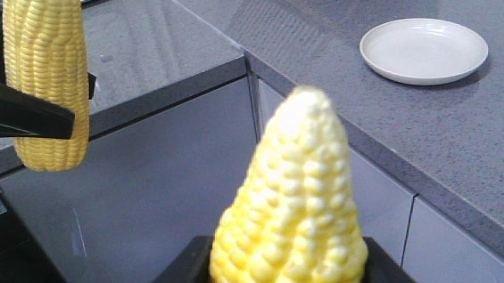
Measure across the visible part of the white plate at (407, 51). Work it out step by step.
True size ≈ 20.5 cm
Edge pixels: (360, 51), (487, 51)
Apparent size = 487 - 360 = 127 px
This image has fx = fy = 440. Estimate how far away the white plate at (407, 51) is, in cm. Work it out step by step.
Distance from the camera = focal length * true size / apparent size = 440 * 20.5 / 127 = 71.0 cm
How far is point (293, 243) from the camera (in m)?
0.090
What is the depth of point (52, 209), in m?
0.761
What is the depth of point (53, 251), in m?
0.818
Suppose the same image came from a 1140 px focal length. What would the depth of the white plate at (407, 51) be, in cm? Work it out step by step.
Distance from the camera = focal length * true size / apparent size = 1140 * 20.5 / 127 = 184.0 cm
